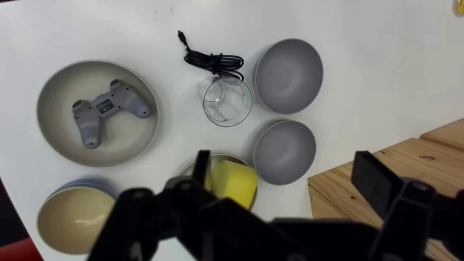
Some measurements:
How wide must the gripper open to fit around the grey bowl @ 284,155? Looks like 156mm.
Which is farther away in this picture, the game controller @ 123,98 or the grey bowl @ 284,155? the grey bowl
